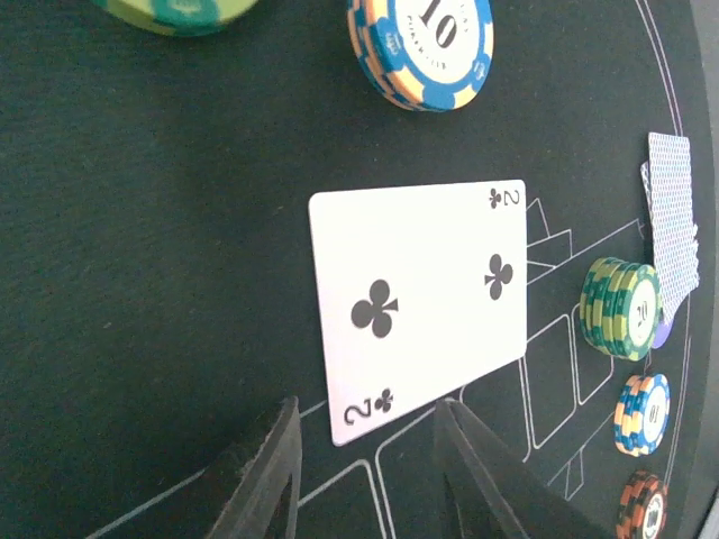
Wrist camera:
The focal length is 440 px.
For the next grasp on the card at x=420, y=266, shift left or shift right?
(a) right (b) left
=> (a) right
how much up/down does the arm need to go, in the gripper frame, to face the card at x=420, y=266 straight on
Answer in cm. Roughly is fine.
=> 2 centimeters up.
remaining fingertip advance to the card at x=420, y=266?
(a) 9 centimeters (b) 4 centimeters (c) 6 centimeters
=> (b) 4 centimeters
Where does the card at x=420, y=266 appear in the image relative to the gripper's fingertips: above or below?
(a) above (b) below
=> (a) above
